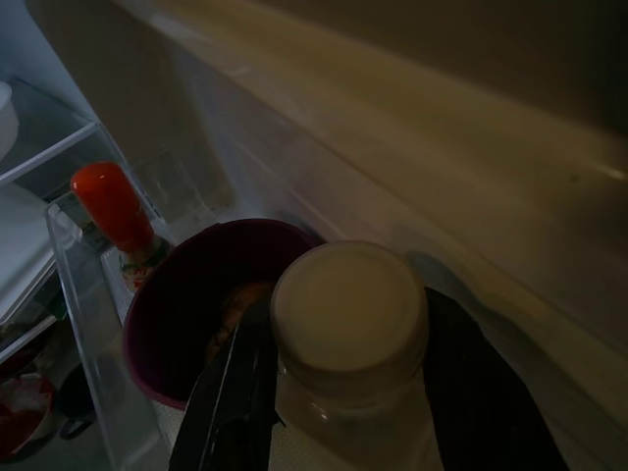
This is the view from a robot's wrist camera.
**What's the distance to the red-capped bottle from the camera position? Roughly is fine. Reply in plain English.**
The range from the camera to the red-capped bottle is 24 centimeters.

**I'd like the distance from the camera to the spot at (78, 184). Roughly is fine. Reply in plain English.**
The camera is separated from the spot at (78, 184) by 22 centimeters.

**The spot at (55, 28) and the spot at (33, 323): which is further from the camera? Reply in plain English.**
Between the spot at (55, 28) and the spot at (33, 323), the more distant from the lens is the spot at (33, 323).

